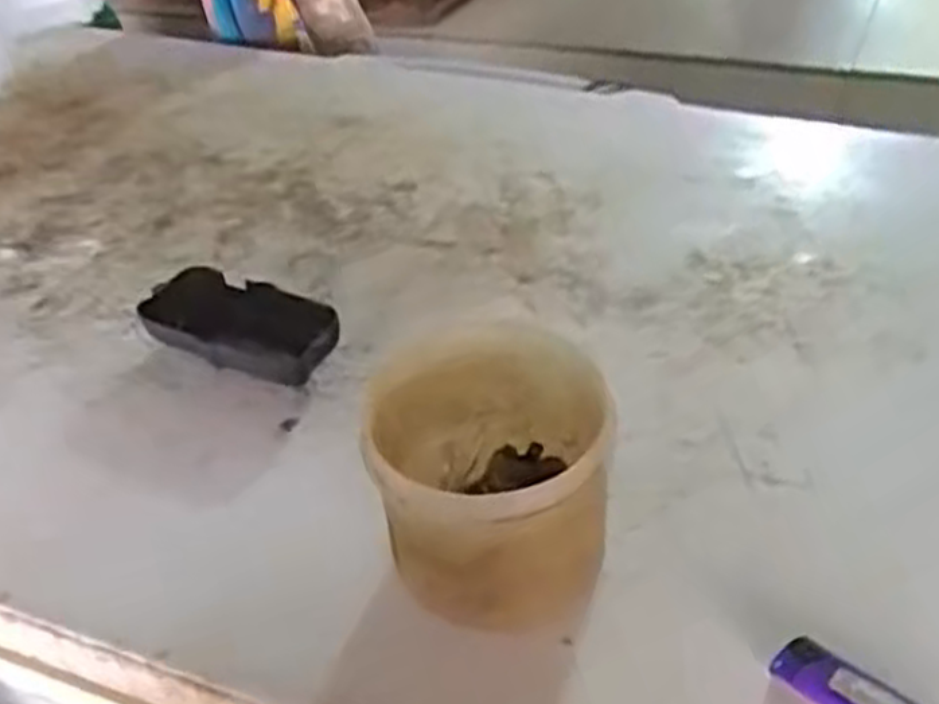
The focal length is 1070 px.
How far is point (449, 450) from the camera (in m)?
0.40
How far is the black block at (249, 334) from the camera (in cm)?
56.1
